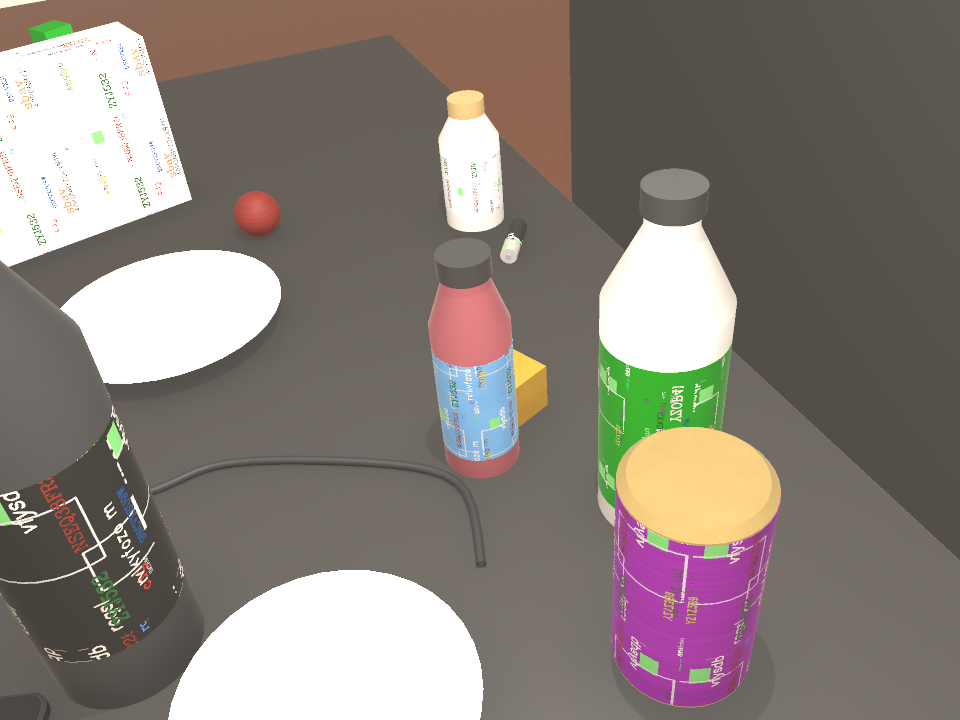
Between the battery at (x=513, y=241) and the bottle at (x=473, y=362), the one more in the foreground is the bottle.
The estimated width of the can at (x=690, y=562) is 6.3 cm.
The estimated width of the bottle at (x=473, y=362) is 4.5 cm.
By my estimate, the can at (x=690, y=562) is 35.1 cm from the camera.
